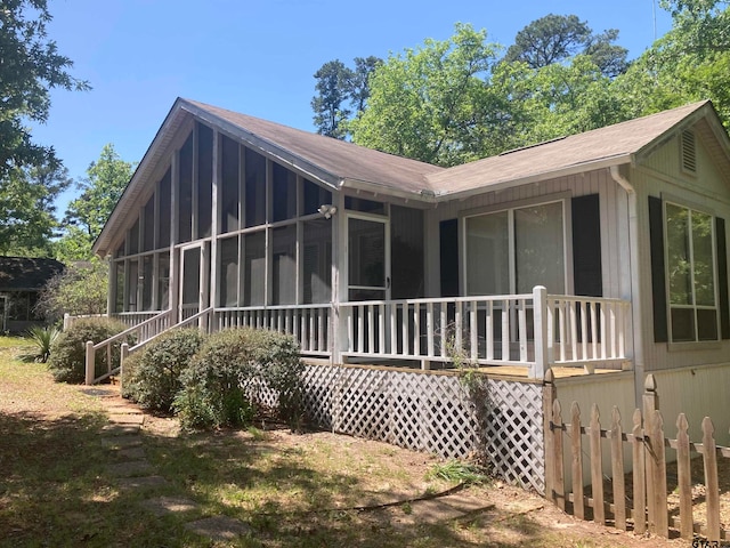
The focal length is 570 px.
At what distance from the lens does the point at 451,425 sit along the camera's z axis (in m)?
7.04

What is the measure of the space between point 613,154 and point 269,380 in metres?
5.66

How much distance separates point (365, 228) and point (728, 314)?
21.2ft

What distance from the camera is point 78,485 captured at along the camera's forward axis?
5.44m

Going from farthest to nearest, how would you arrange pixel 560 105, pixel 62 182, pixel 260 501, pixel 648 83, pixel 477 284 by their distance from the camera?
1. pixel 62 182
2. pixel 560 105
3. pixel 648 83
4. pixel 477 284
5. pixel 260 501

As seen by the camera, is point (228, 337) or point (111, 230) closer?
point (228, 337)

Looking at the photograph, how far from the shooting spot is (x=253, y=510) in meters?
4.98

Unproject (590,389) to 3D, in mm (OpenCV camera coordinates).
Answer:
(2702, 1389, 6871)

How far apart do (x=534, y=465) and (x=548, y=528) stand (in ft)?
3.25

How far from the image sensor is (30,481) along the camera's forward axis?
5.55 metres

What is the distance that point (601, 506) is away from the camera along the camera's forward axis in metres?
5.29

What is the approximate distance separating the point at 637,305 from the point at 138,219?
12879mm

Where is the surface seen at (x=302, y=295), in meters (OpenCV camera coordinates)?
(-1.09, 0.37, 10.06)

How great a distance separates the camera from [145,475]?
19.3ft

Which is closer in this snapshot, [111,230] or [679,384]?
[679,384]

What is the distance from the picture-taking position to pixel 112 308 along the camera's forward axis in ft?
54.0

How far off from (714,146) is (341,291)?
22.6 feet

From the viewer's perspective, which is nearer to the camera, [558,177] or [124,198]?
[558,177]

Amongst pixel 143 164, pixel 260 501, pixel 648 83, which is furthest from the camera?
pixel 648 83

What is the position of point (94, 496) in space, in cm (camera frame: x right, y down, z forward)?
(-244, 200, 516)

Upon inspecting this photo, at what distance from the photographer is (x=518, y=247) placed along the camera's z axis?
30.5ft

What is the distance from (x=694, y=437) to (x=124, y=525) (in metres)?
8.26

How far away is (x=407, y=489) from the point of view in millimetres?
5879
